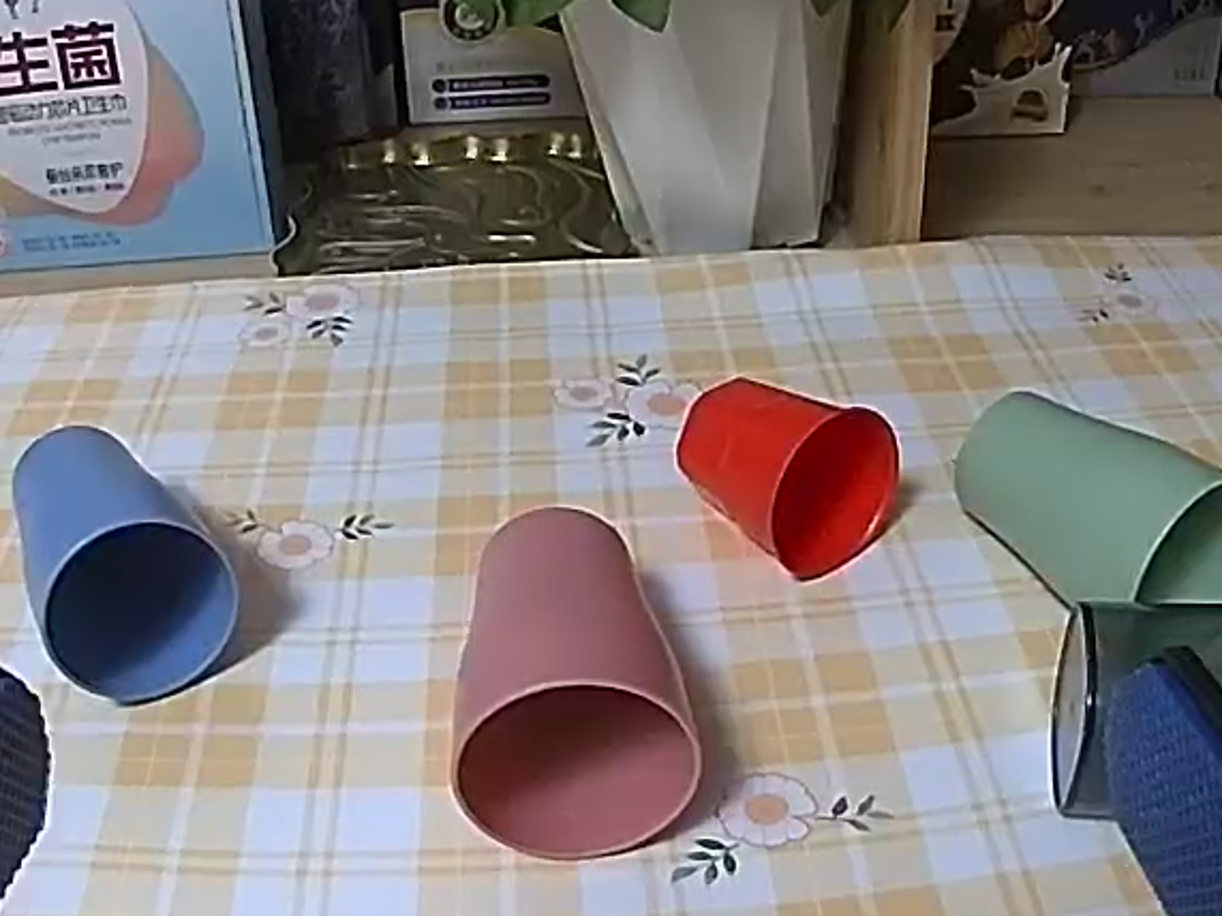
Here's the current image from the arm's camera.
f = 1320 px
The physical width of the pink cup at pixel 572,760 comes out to 0.063m.
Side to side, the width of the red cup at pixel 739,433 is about 0.087m.
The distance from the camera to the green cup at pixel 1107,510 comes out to 0.417m.
